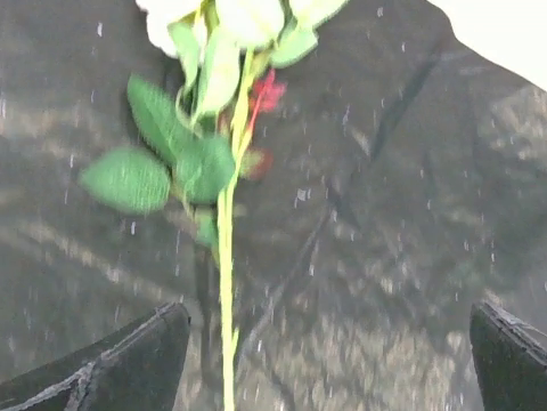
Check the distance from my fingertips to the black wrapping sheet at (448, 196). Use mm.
230 mm in a straight line.
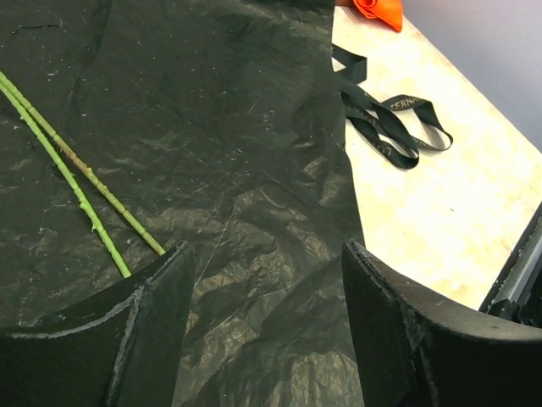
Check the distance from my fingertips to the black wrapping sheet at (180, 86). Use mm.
261 mm in a straight line.
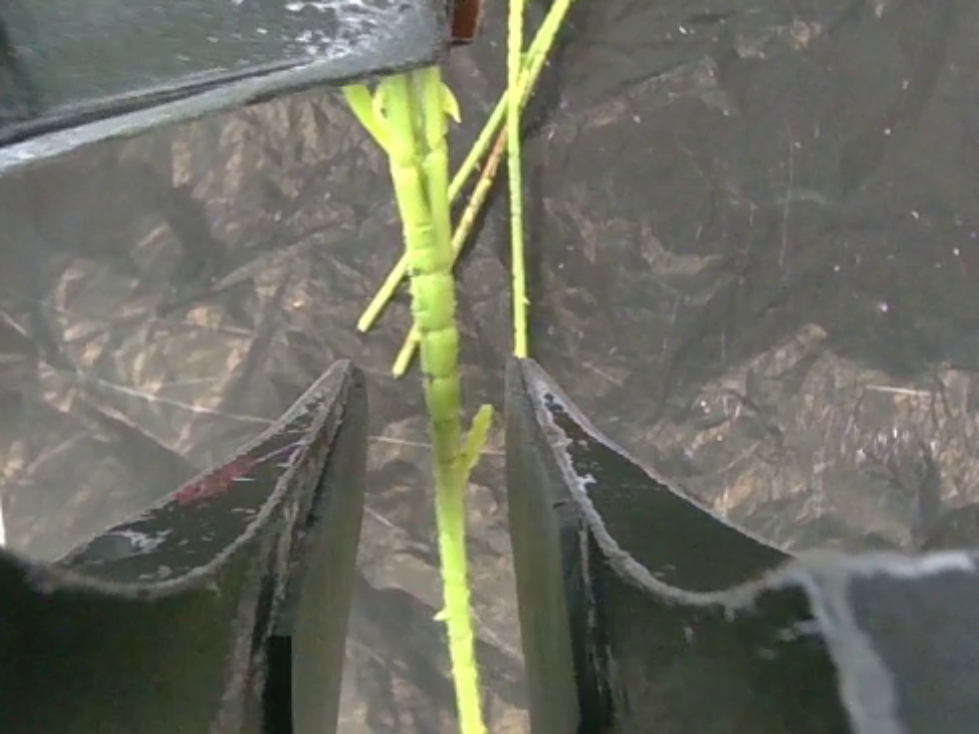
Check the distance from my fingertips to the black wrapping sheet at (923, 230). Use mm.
264 mm in a straight line.
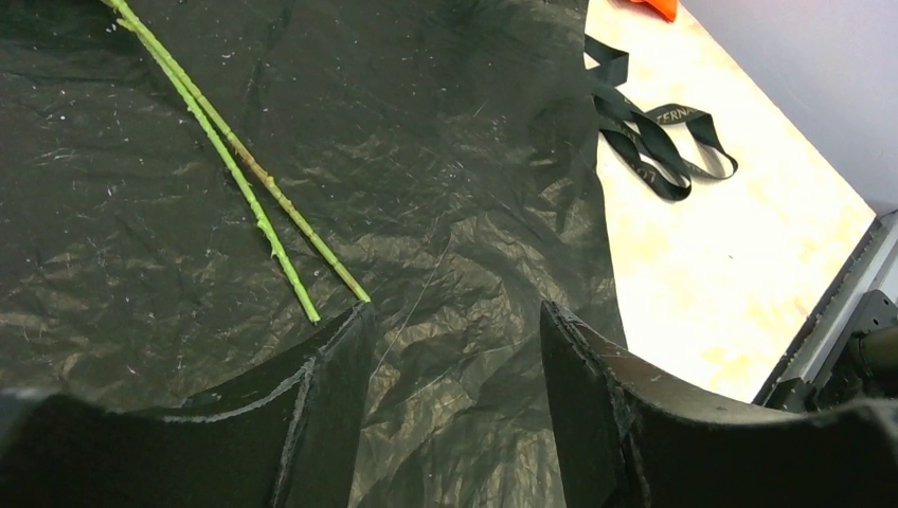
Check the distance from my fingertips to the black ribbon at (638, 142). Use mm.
341 mm in a straight line.
